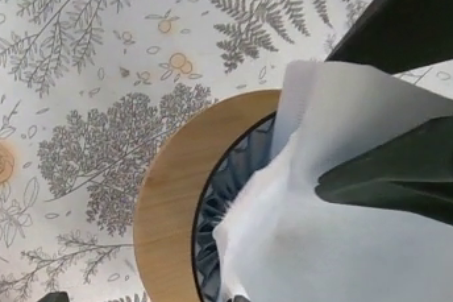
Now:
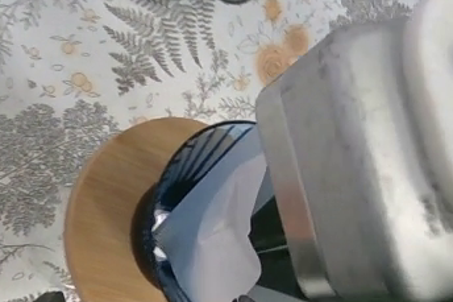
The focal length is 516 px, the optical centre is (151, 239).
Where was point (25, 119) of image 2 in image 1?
[119, 111]
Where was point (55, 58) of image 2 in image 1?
[151, 40]
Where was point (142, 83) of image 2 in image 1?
[254, 56]
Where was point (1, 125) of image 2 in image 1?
[93, 121]
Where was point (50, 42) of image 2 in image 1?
[145, 23]
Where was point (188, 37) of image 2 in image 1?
out of view
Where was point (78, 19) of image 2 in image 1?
out of view
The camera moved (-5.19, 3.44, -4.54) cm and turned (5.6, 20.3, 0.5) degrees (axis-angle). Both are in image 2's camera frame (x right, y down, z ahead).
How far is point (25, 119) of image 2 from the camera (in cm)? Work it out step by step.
Same point in image 1: (119, 111)
Lens distortion: small
Without the rotation = (119, 111) rotated by (-5.6, -20.3, -0.5) degrees = (-76, 156)
Parallax in x = -76 - 25 = -101 px
Pixels from centre = -76 - 151 = -227 px
Depth = (focal length * move right - pixels from centre * move ahead) / parallax = (516 * (-5.19) - (-227) * (-4.54)) / (-101) = (-2678.04 - 1030.58) / (-101) = -3708.62 / (-101) = 36.7 cm
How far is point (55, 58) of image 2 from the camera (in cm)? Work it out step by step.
Same point in image 1: (151, 40)
Lens distortion: small
Without the rotation = (151, 40) rotated by (-5.6, -20.3, -0.5) degrees = (-38, 86)
Parallax in x = -38 - 55 = -93 px
Pixels from centre = -38 - 151 = -189 px
Depth = (focal length * move right - pixels from centre * move ahead) / parallax = (516 * (-5.19) - (-189) * (-4.54)) / (-93) = (-2678.04 - 858.06) / (-93) = -3536.1 / (-93) = 38.0 cm
